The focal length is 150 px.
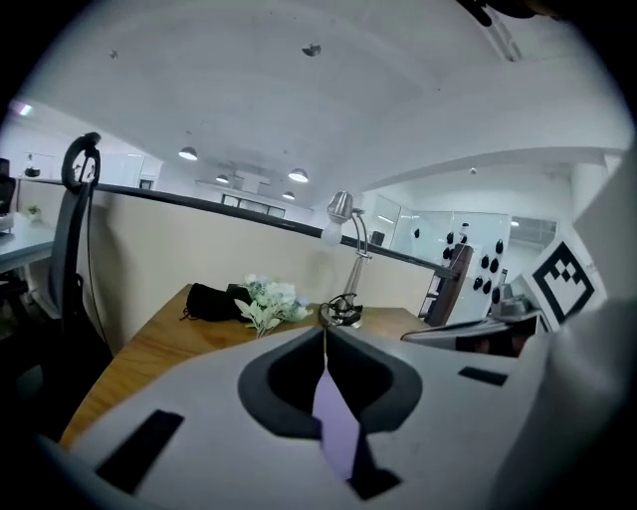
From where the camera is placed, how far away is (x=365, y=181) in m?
2.742

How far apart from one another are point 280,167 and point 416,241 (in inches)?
183.19

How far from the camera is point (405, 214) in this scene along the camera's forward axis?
3833 mm

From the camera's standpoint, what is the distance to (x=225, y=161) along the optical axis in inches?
159.96

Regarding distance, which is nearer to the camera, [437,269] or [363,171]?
[437,269]

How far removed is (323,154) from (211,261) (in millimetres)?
4122

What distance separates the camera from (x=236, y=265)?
1.513ft

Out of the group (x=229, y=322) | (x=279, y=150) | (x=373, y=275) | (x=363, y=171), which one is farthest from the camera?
(x=279, y=150)

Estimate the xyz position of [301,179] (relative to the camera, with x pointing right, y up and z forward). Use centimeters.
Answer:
(-55.3, 194.3, 373.9)

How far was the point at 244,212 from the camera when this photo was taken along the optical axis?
466 mm

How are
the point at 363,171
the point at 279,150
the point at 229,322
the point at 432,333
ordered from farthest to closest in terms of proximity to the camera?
1. the point at 279,150
2. the point at 363,171
3. the point at 229,322
4. the point at 432,333

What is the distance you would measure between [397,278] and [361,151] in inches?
133.64

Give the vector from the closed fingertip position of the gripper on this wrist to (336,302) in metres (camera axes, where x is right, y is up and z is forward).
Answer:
(0.043, -0.116, 0.386)

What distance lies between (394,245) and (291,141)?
12.756 feet

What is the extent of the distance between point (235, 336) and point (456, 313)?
3.304 m

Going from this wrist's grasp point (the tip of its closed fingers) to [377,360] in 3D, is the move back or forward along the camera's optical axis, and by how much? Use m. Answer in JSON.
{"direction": "back", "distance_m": 0.053}

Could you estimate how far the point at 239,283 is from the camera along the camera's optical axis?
0.473m

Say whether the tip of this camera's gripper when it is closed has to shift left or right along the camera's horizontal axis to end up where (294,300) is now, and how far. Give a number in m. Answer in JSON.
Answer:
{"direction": "left", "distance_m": 0.084}

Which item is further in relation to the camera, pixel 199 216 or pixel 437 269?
pixel 437 269

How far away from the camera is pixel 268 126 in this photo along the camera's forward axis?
9.147 feet

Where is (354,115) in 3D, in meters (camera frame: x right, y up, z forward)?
(0.643, 2.698, 2.288)

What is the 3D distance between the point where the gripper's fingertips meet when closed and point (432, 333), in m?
0.104

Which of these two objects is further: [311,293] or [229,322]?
[311,293]

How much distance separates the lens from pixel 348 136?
2864 mm

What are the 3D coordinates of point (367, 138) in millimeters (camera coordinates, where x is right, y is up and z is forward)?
(1020, 2538, 2797)

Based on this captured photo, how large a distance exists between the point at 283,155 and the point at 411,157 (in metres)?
3.499

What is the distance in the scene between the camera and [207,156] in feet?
11.898
